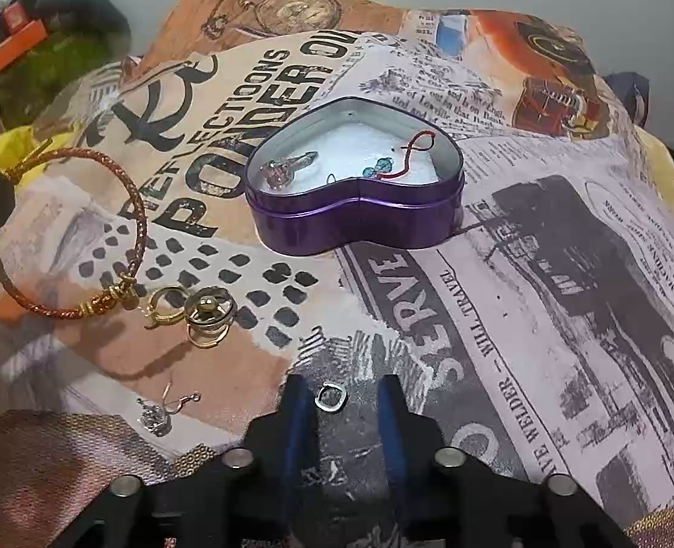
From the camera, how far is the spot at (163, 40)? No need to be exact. ~47 cm
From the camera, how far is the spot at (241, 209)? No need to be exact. ~20 cm
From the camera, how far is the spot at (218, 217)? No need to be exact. ~19 cm
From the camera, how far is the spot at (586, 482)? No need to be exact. ~9 cm
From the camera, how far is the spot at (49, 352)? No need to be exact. ~12 cm
